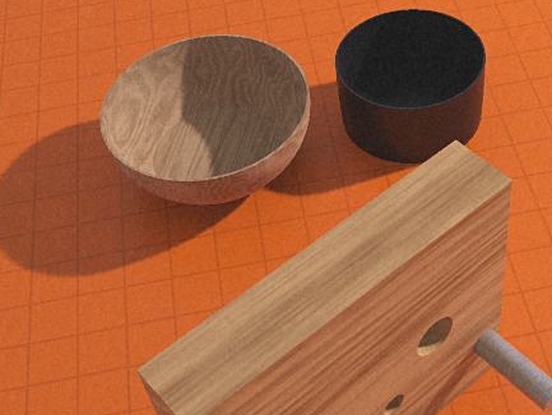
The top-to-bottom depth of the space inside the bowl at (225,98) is 4.5 cm.
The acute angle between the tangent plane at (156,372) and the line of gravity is 90 degrees.
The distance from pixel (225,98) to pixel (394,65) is 12.2 cm.
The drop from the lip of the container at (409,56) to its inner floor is 4.5 cm.
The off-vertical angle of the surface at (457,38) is 0 degrees.
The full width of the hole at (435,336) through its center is 2.3 cm.
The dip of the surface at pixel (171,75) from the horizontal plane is 67 degrees.
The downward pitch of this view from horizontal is 49 degrees.
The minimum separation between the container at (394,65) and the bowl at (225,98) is 2.0 cm.
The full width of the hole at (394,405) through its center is 1.3 cm.
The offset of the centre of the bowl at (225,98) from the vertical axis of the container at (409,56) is 13.5 cm.
